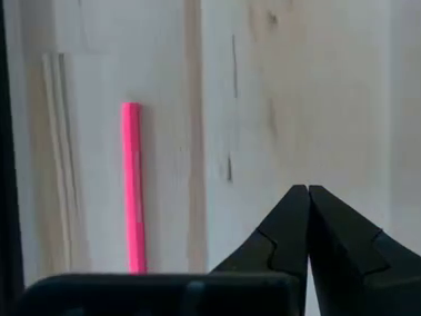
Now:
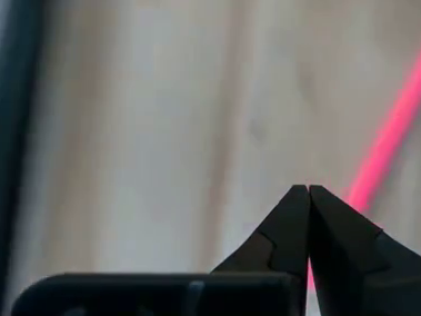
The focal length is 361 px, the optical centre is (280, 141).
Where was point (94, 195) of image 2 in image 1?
[95, 248]
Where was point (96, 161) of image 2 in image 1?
[91, 218]
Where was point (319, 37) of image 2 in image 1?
[289, 76]
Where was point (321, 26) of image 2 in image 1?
[291, 64]
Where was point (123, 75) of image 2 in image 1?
[103, 133]
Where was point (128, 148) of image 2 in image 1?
[119, 203]
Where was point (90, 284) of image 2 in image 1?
on the gripper
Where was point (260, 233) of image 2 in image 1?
on the gripper
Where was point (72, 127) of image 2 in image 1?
[64, 187]
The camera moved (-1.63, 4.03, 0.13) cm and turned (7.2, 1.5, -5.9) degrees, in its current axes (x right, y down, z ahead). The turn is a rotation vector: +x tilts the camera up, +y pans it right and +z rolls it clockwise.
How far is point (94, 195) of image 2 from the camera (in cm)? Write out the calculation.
In image 1: (95, 248)
Lens distortion: small
With the camera's turn undone = (95, 248) rotated by (-7.2, -1.5, 5.9) degrees = (61, 280)
Shift in y = 280 - 195 = 85 px
Pixels from centre = 280 - 141 = 139 px
Depth = (focal length * move down - pixels from centre * move ahead) / shift = (361 * 4.03 - 139 * 0.13) / 85 = (1454.83 - 18.07) / 85 = 1436.76 / 85 = 16.9 cm
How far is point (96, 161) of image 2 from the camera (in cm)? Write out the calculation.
In image 1: (91, 218)
Lens distortion: small
With the camera's turn undone = (91, 218) rotated by (-7.2, -1.5, 5.9) degrees = (63, 247)
Shift in y = 247 - 161 = 86 px
Pixels from centre = 247 - 141 = 106 px
Depth = (focal length * move down - pixels from centre * move ahead) / shift = (361 * 4.03 - 106 * 0.13) / 86 = (1454.83 - 13.78) / 86 = 1441.05 / 86 = 16.8 cm
